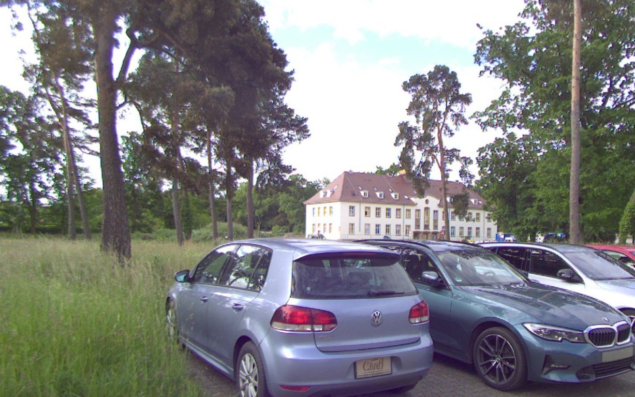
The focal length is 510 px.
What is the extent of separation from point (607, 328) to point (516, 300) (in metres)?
0.90

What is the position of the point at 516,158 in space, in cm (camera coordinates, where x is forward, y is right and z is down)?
(7473, 2939, -560)

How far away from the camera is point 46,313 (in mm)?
4628

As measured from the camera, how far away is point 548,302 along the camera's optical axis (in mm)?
5324

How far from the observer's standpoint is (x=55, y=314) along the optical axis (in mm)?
4853

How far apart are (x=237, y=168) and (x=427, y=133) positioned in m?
55.4

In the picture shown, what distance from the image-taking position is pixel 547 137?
47.8m

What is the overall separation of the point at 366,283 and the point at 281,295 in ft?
2.87

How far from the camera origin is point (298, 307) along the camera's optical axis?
384cm

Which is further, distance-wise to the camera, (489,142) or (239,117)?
(489,142)

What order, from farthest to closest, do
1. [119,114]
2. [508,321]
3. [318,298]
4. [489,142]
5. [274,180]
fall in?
1. [489,142]
2. [274,180]
3. [119,114]
4. [508,321]
5. [318,298]

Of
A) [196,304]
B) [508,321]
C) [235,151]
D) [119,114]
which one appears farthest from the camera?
[235,151]

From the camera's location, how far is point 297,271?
4.26 m

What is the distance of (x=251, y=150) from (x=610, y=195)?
46.7 metres

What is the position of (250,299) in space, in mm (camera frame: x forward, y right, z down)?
(4327, -574, 834)

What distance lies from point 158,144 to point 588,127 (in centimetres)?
4586

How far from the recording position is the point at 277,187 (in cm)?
5137

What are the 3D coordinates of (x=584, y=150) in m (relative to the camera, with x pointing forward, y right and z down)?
(47.12, 24.91, -4.26)

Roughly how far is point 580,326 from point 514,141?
7846 centimetres

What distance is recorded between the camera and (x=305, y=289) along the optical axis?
4062mm

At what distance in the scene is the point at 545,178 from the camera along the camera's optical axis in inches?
1978

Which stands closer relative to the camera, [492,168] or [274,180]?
[274,180]
